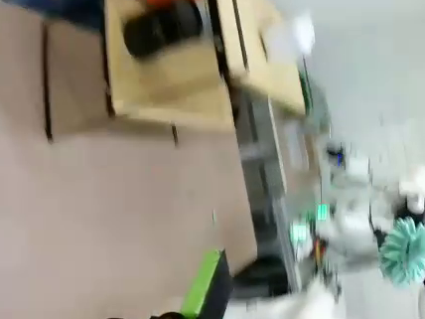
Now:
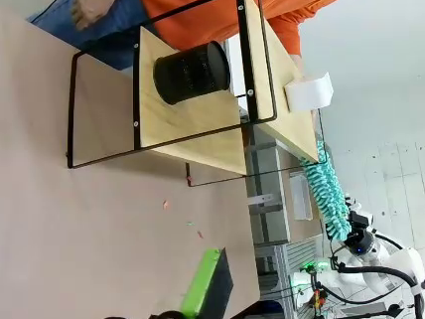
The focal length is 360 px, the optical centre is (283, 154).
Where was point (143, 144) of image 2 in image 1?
[117, 111]
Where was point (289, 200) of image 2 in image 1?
[285, 152]
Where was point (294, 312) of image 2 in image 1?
[295, 266]
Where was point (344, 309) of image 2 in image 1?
[346, 262]
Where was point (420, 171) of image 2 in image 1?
[417, 117]
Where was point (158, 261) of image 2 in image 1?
[148, 227]
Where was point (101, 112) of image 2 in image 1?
[78, 81]
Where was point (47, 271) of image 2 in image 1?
[33, 251]
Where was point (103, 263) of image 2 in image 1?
[91, 235]
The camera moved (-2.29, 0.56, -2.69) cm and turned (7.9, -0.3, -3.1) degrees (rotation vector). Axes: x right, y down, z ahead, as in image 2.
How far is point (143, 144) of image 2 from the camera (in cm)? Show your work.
In image 1: (117, 111)
Lens distortion: too large to triangulate
Depth by eye ≈ 48.2 cm
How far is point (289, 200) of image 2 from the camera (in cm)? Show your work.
In image 1: (285, 152)
Lens distortion: small
Without the rotation = (285, 152) rotated by (-7.9, 0.3, 3.1) degrees = (286, 202)
Parallax in x = 286 − 289 = -3 px, too small to triangulate
Depth by eye ≈ 220.0 cm
